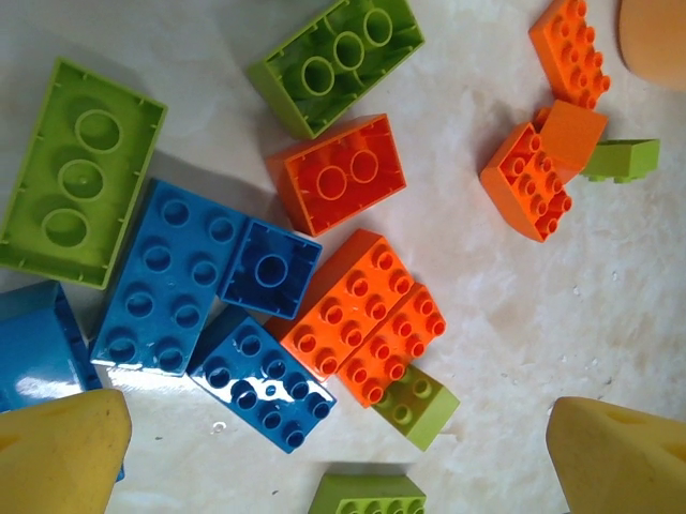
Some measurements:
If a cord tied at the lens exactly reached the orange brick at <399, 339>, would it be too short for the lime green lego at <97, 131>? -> No.
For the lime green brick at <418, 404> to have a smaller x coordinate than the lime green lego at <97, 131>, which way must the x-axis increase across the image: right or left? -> Left.
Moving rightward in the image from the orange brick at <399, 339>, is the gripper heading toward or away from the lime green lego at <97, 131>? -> Away from.
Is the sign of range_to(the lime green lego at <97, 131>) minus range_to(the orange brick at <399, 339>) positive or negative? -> Negative.
